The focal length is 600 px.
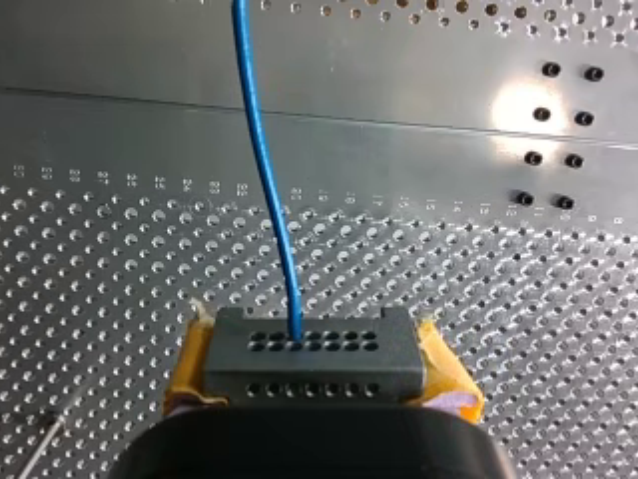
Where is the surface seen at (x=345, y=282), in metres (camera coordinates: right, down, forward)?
(0.021, 0.033, 0.460)

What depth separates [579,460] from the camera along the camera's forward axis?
0.511 meters

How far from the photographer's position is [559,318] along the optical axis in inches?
18.64

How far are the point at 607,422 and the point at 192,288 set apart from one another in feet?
1.170

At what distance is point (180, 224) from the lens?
44.3 cm

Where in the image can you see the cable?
(268,170)

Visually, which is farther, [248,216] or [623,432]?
[623,432]

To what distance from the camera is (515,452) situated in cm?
50.9

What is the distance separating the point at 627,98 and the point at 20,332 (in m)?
0.479

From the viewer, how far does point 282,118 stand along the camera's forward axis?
1.390 feet

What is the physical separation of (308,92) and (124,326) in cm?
22.7

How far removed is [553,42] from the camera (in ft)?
1.365

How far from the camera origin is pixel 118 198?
43.7 centimetres

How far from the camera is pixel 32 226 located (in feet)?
1.442

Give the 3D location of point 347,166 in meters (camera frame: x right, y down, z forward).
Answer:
(0.021, -0.052, 0.435)

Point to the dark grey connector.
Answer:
[308, 346]

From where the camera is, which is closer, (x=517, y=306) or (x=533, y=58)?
(x=533, y=58)

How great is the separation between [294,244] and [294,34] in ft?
0.483

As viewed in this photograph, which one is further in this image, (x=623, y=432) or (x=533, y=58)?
(x=623, y=432)
